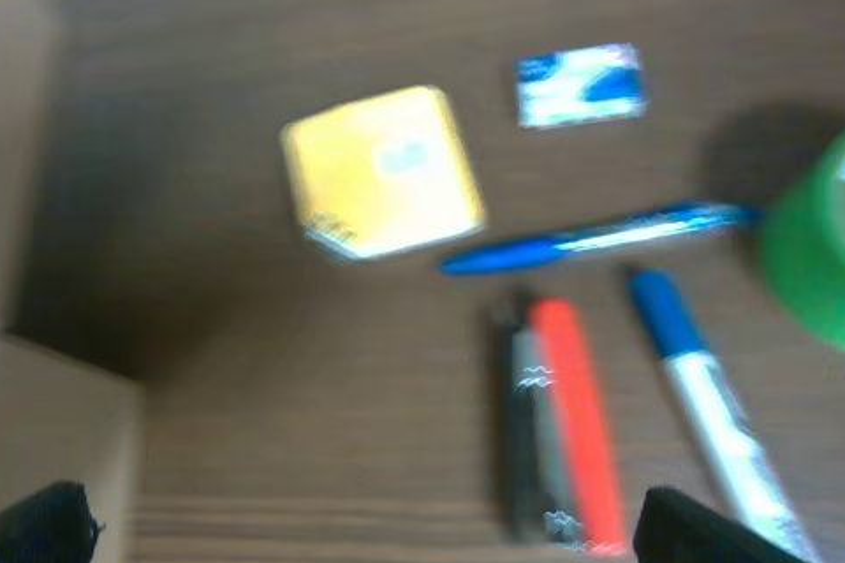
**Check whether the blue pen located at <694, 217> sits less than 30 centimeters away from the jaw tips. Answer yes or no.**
yes

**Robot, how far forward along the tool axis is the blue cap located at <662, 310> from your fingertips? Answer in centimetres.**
15

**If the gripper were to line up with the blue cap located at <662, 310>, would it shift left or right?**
right

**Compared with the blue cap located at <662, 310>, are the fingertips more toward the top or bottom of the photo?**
bottom

